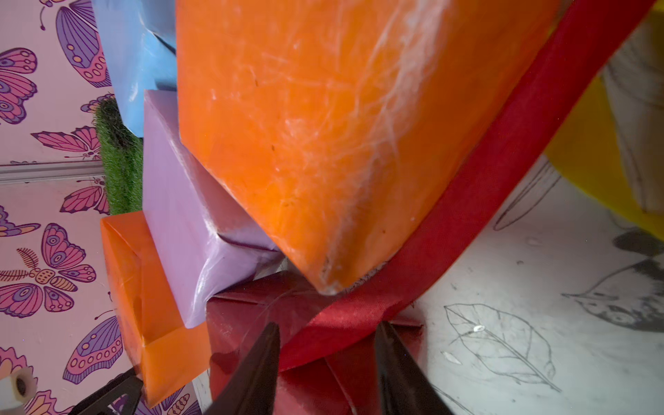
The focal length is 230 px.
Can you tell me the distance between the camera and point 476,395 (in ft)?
0.413

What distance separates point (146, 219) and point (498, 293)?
297mm

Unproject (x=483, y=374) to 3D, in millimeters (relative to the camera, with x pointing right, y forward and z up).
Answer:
(82, 121, -83)

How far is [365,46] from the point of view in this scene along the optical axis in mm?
50

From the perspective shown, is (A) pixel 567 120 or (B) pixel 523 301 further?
(B) pixel 523 301

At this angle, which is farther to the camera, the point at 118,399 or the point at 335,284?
the point at 118,399

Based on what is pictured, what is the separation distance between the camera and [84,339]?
56.6 cm

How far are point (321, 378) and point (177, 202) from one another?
13.6cm

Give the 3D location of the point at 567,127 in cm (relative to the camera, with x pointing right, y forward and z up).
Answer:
(8.8, 8.5, 2.6)

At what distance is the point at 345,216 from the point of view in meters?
0.063

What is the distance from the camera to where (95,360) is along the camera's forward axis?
0.564 m

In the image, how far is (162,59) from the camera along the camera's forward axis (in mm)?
156

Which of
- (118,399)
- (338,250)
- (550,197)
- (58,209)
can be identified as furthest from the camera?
(58,209)

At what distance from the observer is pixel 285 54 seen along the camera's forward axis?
6.7 centimetres

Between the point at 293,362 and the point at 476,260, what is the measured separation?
0.100 metres

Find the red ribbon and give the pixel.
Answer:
[467,201]

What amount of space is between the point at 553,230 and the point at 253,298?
0.555 ft

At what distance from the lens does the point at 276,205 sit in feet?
0.274

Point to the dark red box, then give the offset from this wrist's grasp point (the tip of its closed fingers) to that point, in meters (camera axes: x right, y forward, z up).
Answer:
[323, 387], offset (-0.002, 0.008, -0.026)
